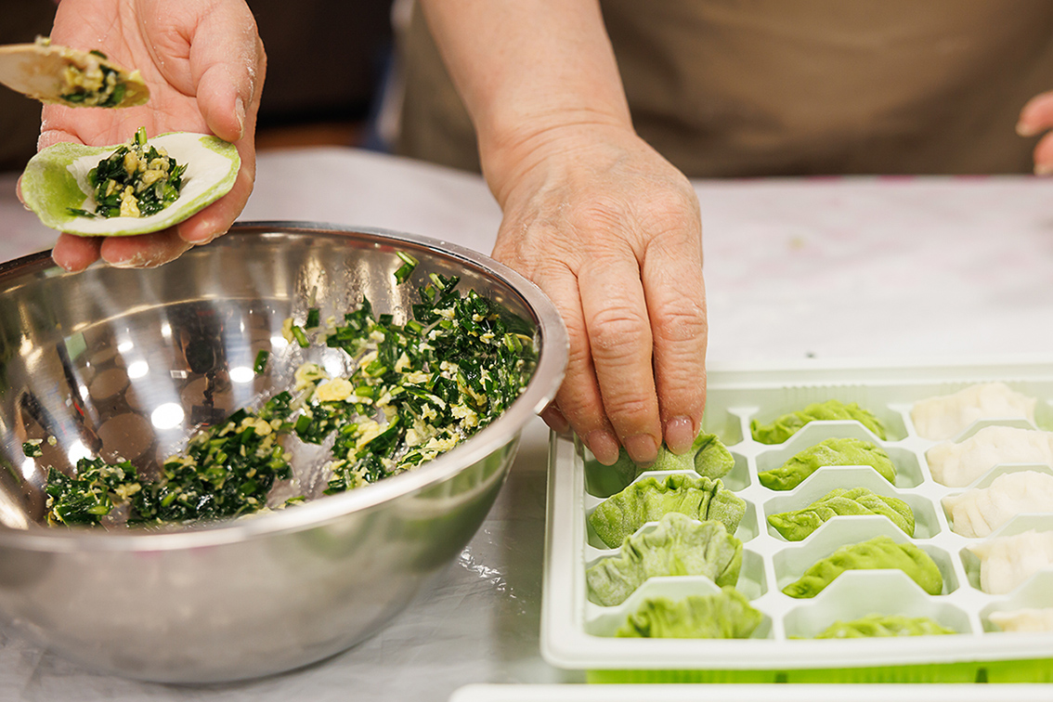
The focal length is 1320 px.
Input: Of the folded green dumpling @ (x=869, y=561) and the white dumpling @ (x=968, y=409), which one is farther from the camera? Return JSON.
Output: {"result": "white dumpling"}
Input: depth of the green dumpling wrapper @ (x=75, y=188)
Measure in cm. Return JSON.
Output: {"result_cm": 61.0}
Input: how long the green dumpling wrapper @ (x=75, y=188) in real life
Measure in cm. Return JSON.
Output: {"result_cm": 9.8}
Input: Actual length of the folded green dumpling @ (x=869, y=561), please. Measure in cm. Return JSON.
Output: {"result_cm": 6.3}
